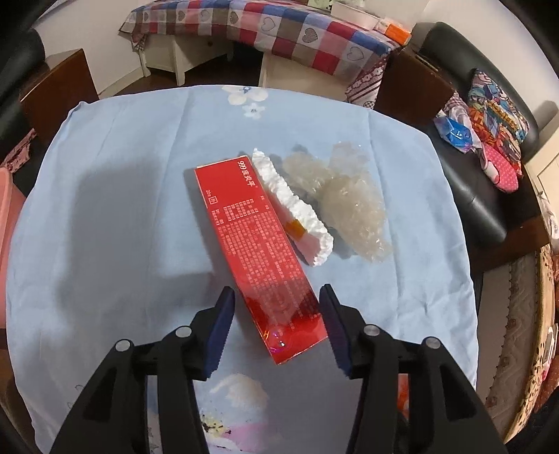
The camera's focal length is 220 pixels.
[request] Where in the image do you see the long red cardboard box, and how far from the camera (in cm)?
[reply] x=258, y=251, 12.6 cm
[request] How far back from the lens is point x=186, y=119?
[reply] 17.5 cm
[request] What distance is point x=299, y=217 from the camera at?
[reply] 13.5 cm
